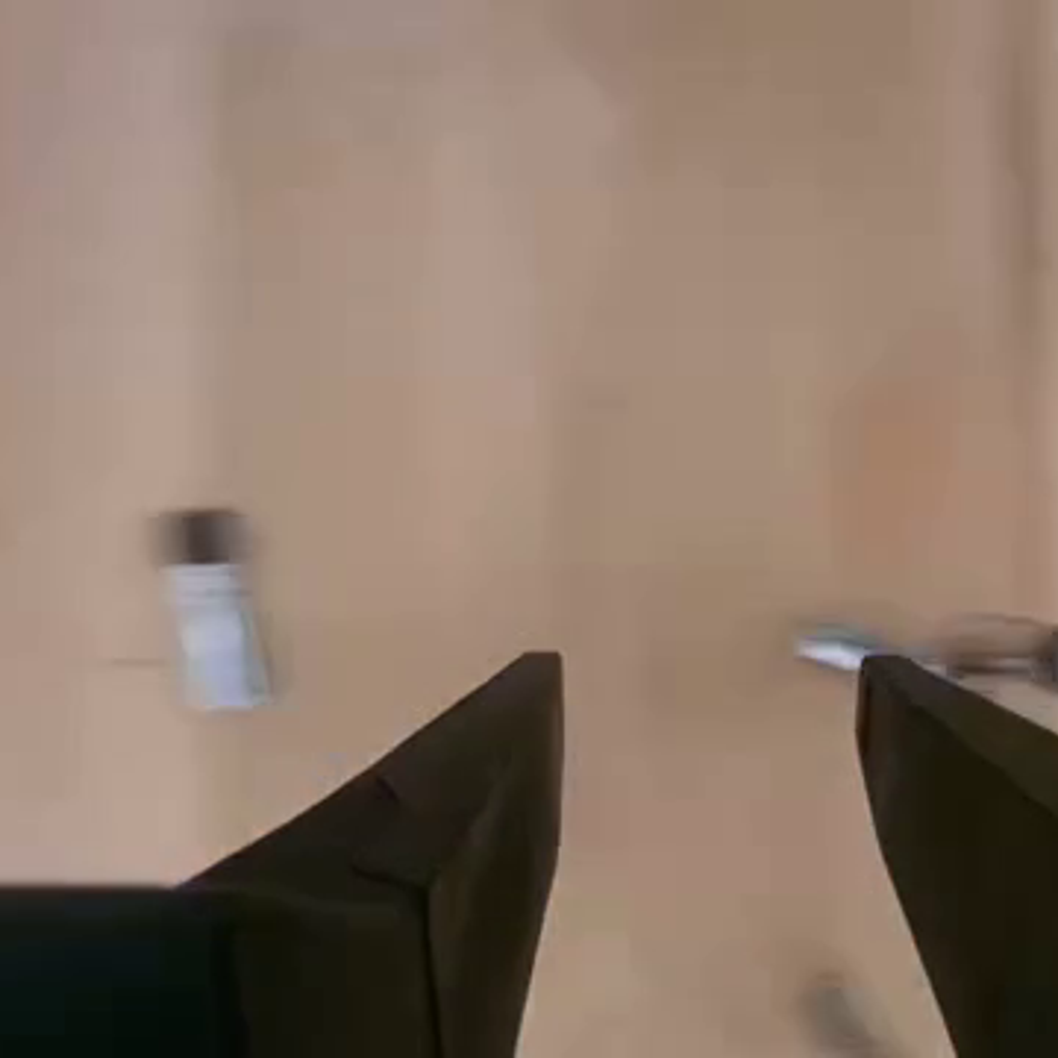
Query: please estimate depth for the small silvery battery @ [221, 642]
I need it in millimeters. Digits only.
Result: 204
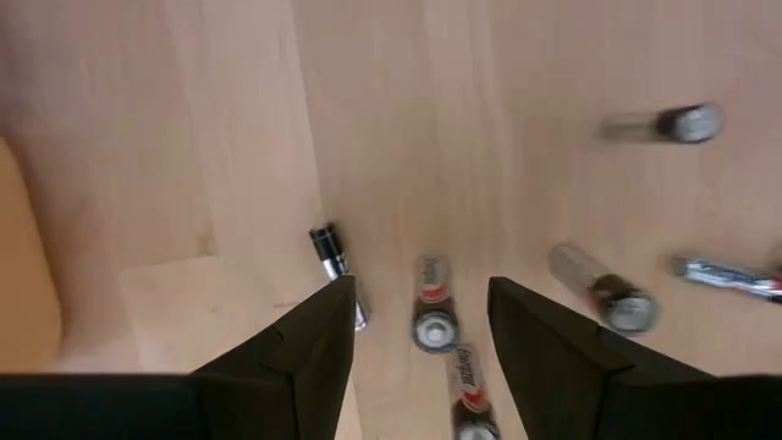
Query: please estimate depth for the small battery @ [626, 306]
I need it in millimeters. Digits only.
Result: 104
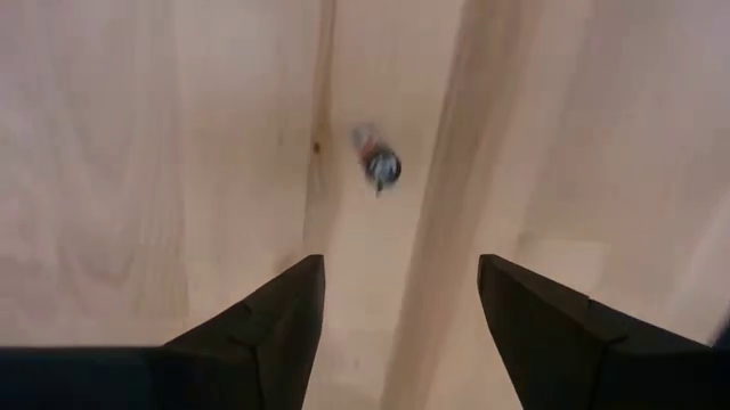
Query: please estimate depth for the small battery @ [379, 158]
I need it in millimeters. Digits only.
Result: 144
